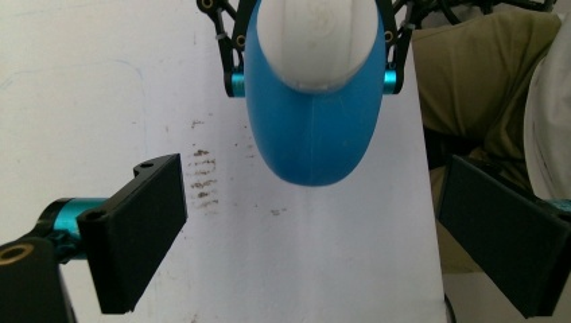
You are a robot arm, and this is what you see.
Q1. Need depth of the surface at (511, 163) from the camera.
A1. The camera is 39.9 cm from the surface at (511, 163).

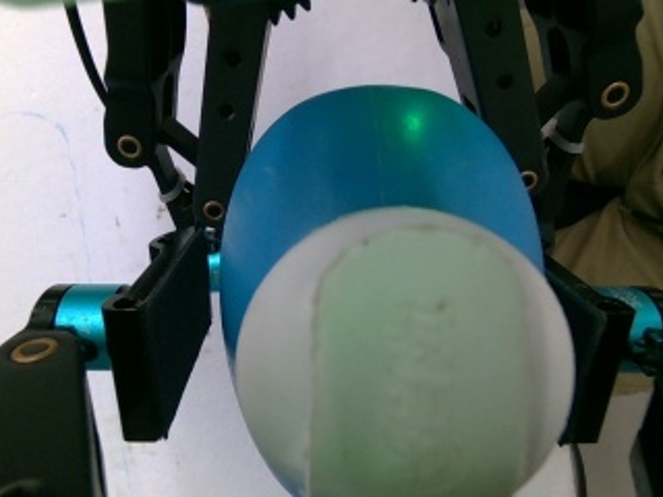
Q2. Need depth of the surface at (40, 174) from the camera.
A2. The camera is 29.5 cm from the surface at (40, 174).

